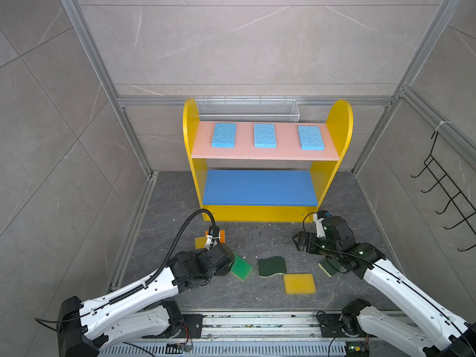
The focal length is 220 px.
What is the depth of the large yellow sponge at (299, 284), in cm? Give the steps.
Endpoints: (283, 284), (315, 284)
Physical size ≈ 12.0 cm
Size in pixels = 315 - 283 = 32 px
Depth = focal length * physical size / size in pixels = 220 * 12.0 / 32 = 82.5 cm
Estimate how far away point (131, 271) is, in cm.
87.8
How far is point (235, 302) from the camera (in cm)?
80.6
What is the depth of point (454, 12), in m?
0.693
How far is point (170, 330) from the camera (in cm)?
64.4
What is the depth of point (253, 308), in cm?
79.8
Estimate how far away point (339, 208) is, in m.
1.079
